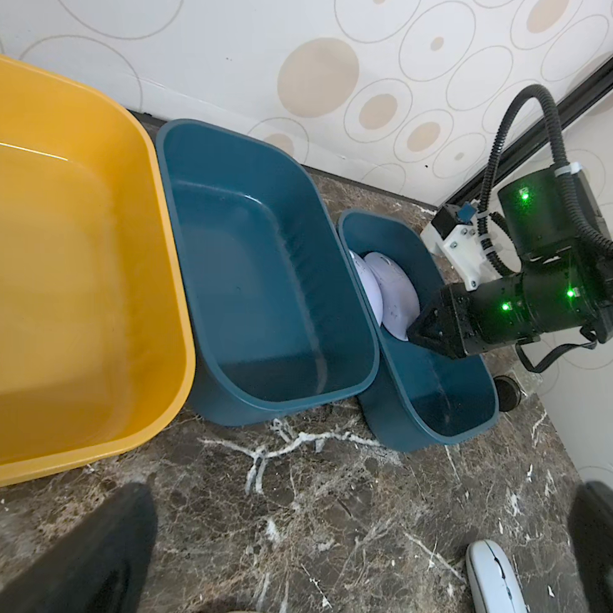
To grab the white mouse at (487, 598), should the gripper head right or left in the camera's view?
[1] left
[2] right
Answer: 2
If you read the photo like a line of Hebrew text, does the white mouse come before or after the middle?
[1] after
[2] before
Answer: 2
